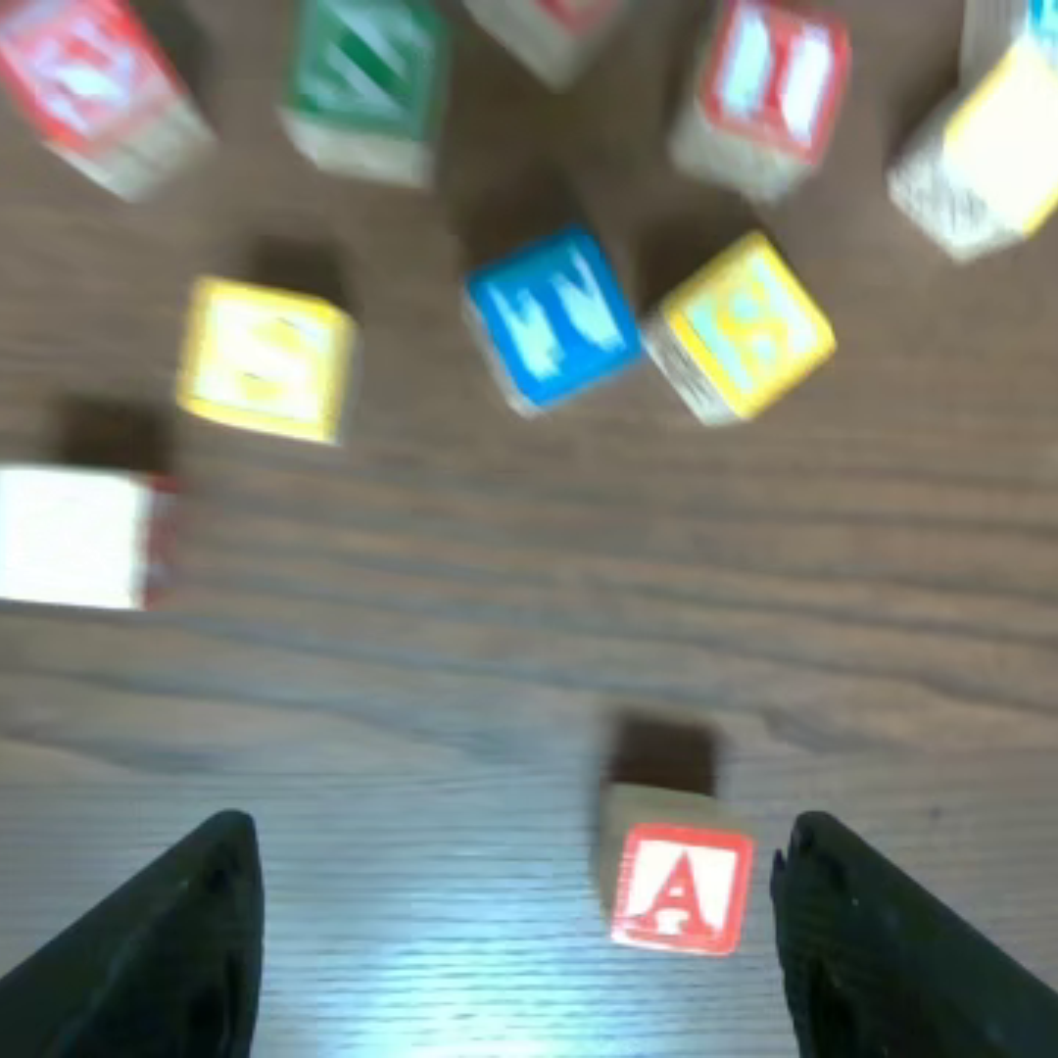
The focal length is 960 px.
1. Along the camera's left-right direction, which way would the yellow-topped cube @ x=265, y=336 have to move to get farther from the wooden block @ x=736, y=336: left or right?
Left.
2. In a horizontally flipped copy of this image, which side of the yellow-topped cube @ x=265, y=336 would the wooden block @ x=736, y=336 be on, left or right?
Left.
